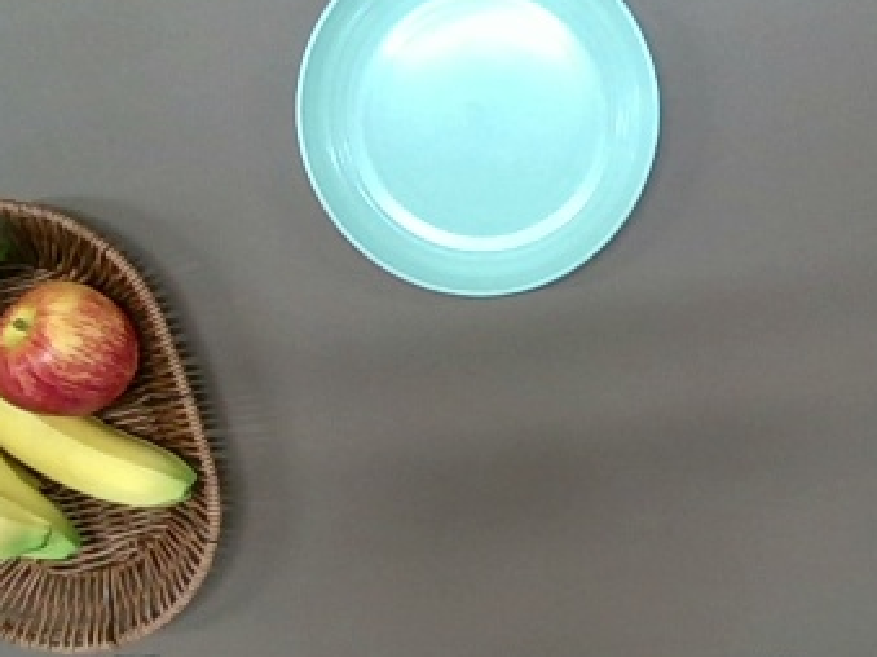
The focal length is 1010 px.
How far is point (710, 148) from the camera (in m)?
0.57
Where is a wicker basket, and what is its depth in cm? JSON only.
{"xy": [140, 565], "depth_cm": 62.0}
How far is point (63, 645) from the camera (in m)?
0.61
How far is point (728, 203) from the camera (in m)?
0.57
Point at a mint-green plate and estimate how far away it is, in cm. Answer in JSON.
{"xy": [479, 109], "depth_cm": 56.4}
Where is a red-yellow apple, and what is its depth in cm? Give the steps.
Pixel: (60, 355)
Opposite edges: (13, 304), (112, 403)
Apparent size = √((112 − 13)² + (403 − 304)²) = 140 px
Physical size ≈ 7.5 cm
Distance from the camera = focal length × physical size ÷ apparent size = 1010 × 7.5 ÷ 140 = 54.1 cm
